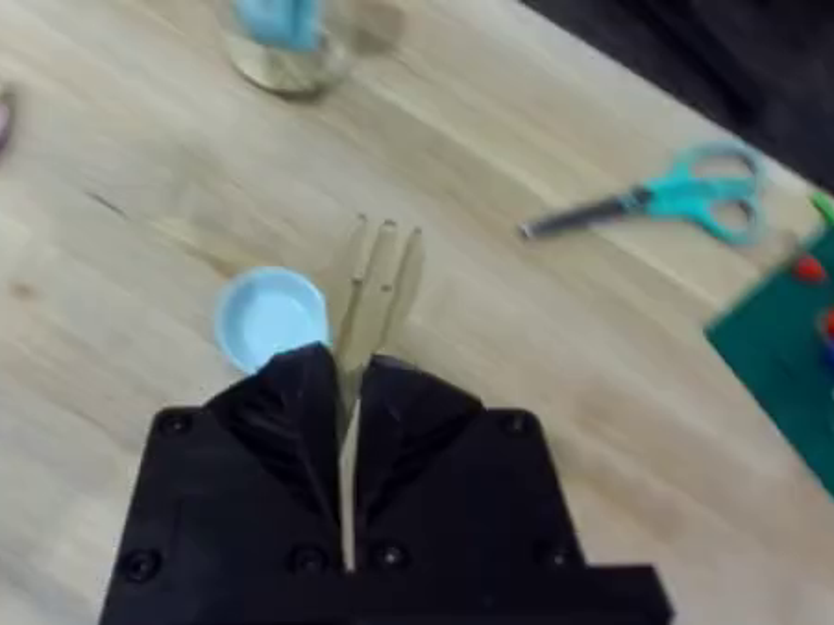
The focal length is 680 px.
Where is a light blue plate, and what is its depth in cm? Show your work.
Pixel: (269, 322)
Edges: (217, 335), (320, 293)
Span in the image = √((320 - 217)² + (335 - 293)²) = 111 px
Real span ≈ 7.7 cm
Distance from the camera = focal length × real span / span in the image = 680 × 7.7 / 111 = 47.2 cm
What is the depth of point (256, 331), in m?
0.477
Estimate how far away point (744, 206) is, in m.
0.536
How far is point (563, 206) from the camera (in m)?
0.522
